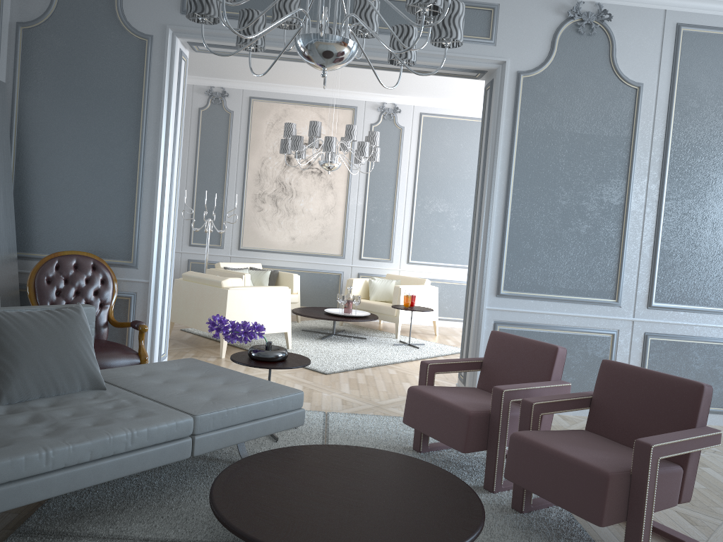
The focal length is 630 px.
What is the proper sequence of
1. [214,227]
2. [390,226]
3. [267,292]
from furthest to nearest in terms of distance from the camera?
1. [390,226]
2. [214,227]
3. [267,292]

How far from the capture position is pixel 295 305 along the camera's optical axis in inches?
274

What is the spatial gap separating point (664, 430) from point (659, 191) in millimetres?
2139

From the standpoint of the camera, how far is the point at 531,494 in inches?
99.5

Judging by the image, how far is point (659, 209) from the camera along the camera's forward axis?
13.3 ft

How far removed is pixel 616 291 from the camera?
13.4ft

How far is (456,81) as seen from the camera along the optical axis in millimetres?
6590

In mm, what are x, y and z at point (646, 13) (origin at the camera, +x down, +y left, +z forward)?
(-1577, -1818, 3995)

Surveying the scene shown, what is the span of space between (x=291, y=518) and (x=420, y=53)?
301cm

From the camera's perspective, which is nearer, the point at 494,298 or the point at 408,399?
the point at 408,399

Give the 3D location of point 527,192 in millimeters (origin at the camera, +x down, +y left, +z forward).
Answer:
(-435, -1062, 4015)

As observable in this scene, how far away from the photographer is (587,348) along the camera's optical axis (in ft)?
13.4

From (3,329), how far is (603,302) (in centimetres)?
338

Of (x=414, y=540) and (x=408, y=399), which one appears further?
(x=408, y=399)

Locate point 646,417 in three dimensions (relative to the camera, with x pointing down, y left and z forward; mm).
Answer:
(619, -1120, 2460)

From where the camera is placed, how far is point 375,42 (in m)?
3.92

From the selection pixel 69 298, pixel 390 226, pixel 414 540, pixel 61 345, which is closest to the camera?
pixel 414 540

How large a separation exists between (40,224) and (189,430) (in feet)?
7.51

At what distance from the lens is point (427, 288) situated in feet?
22.5

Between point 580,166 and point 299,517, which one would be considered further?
point 580,166

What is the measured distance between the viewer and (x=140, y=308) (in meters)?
3.94

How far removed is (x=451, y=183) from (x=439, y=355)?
2.64 meters

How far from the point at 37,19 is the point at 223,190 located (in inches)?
149
